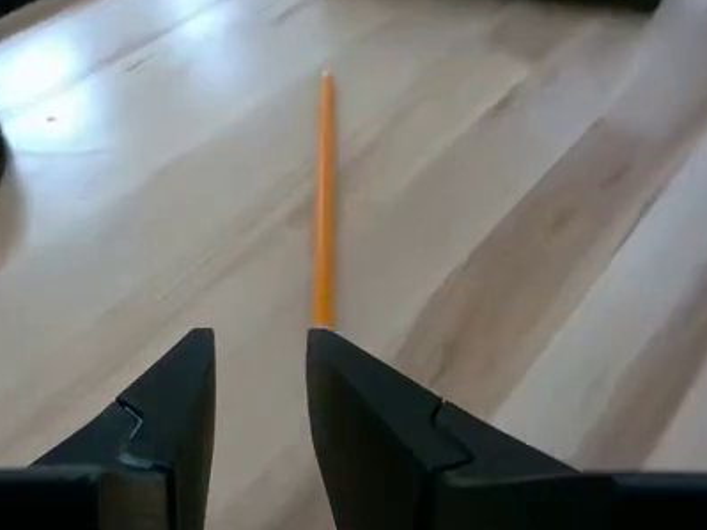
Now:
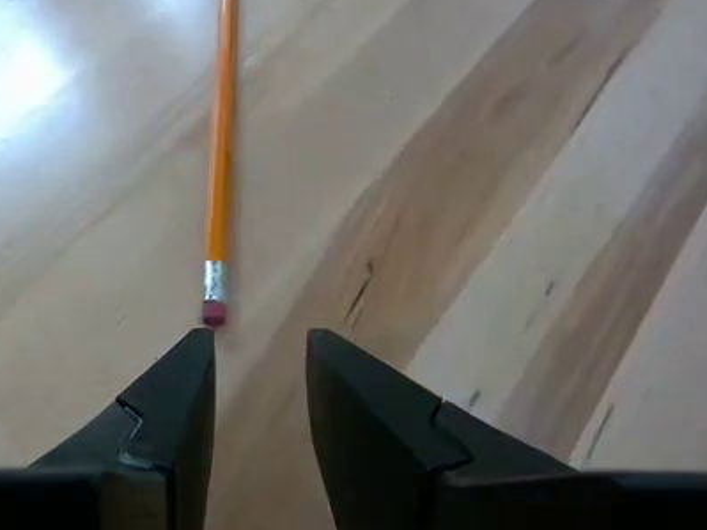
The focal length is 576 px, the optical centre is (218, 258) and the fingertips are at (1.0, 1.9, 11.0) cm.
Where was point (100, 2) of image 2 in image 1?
[213, 82]
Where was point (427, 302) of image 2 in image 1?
[497, 381]
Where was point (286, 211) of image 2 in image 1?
[378, 292]
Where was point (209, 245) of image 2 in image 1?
[314, 313]
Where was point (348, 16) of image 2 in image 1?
[428, 126]
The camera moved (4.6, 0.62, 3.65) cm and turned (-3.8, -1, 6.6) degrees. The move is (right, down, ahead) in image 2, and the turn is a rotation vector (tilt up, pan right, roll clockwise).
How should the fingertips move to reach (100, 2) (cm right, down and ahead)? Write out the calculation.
Same point in image 1: (213, 82)
Lens distortion: small
With the camera's turn undone = (213, 82) rotated by (3.8, 1, -6.6) degrees = (200, 41)
Disparity in x = 200 - 100 = 100 px
Pixels from centre = 200 - 218 = -18 px
Depth = (focal length · move right - pixels from centre · move ahead) / disparity = (576 · 4.6 - (-18) · 3.65) / 100 = (2649.6 - (-65.7)) / 100 = 2715.3 / 100 = 27.2 cm
Right of the camera = (x - centre x) · depth / focal length = (100 - 218) · 27.2 / 576 = -5.6 cm
Down from the camera = (y - centre y) · depth / focal length = (2 - 258) · 27.2 / 576 = -12.1 cm
Offset = (right, down, depth) - fingertips = (-5.6, -12.1, 27.2) - (1.0, 1.9, 11.0) = (-6.6, -14.0, 16.2) cm
If I closed now, would that point be between the fingertips? no
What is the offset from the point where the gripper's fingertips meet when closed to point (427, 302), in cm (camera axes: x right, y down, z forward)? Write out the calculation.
Same point in image 1: (497, 381)
Lens distortion: small
With the camera's turn undone = (497, 381) rotated by (3.8, 1, -6.6) degrees = (517, 309)
Disparity in x = 517 - 427 = 90 px
Pixels from centre = 517 - 218 = 299 px
Depth = (focal length · move right - pixels from centre · move ahead) / disparity = (576 · 4.6 - 299 · 3.65) / 90 = (2649.6 - 1091.35) / 90 = 1558.25 / 90 = 17.3 cm
Right of the camera = (x - centre x) · depth / focal length = (427 - 218) · 17.3 / 576 = 6.3 cm
Down from the camera = (y - centre y) · depth / focal length = (302 - 258) · 17.3 / 576 = 1.3 cm
Offset = (right, down, depth) - fingertips = (6.3, 1.3, 17.3) - (1.0, 1.9, 11.0) = (5.3, -0.6, 6.3) cm
If I closed now, would that point be between the fingertips? no
